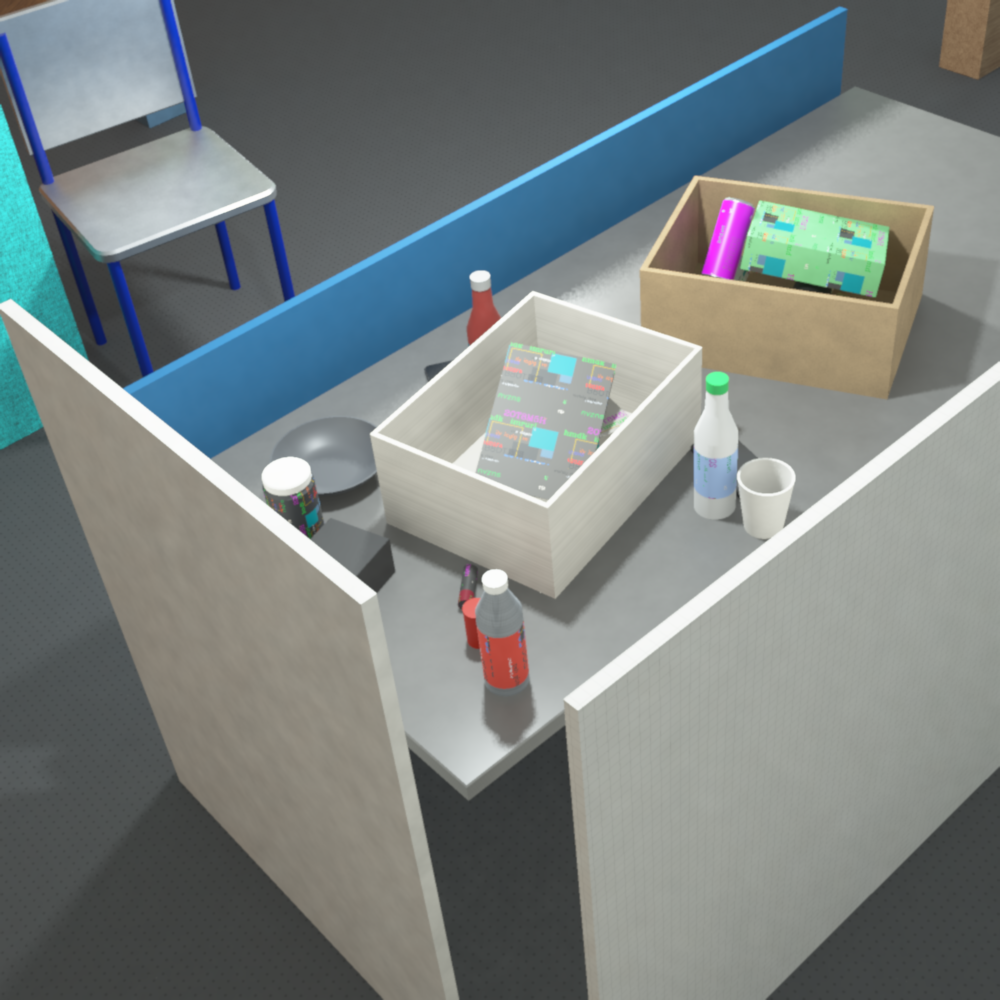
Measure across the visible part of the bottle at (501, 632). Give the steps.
Physical size ≈ 5.8 cm
Edge pixels: (478, 635), (524, 630)
Size in pixels = √((524 - 478)² + (635 - 630)²) = 46 px
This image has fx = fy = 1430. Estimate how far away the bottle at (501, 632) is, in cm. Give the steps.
Distance = focal length × physical size / size in pixels = 1430 × 5.8 / 46 = 180.3 cm
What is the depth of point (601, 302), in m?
2.48
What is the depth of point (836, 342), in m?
2.19
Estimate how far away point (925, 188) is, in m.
2.67
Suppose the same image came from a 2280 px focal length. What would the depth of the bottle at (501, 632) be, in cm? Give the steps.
Distance = focal length × physical size / size in pixels = 2280 × 5.8 / 46 = 287.5 cm
